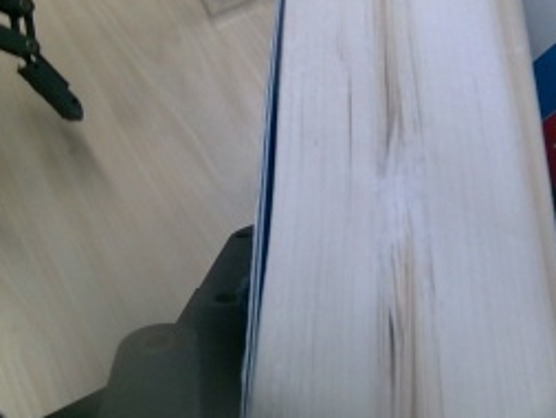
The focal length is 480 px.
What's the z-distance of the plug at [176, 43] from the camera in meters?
I don't see the plug anywhere in the frame.
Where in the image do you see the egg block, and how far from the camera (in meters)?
I can't see the egg block here.
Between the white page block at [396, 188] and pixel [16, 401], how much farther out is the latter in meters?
Around 0.226 m, I think.
